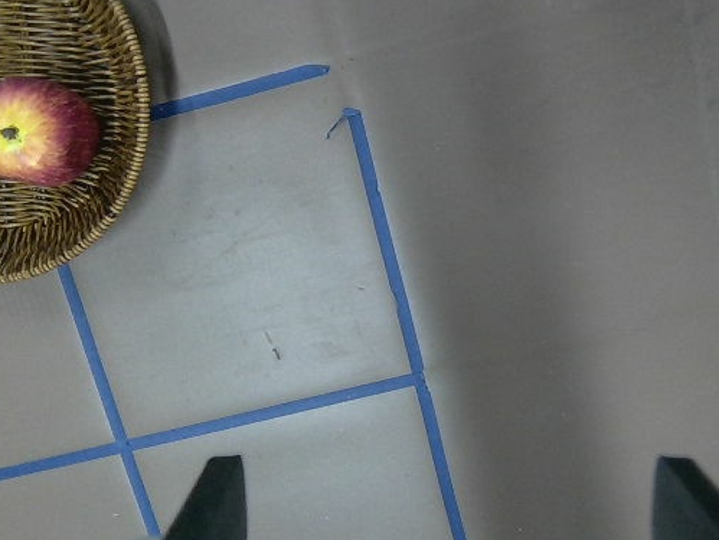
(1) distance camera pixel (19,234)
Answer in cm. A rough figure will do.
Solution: 49
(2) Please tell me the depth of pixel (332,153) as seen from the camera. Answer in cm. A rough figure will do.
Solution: 48
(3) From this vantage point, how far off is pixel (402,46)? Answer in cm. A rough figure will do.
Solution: 46
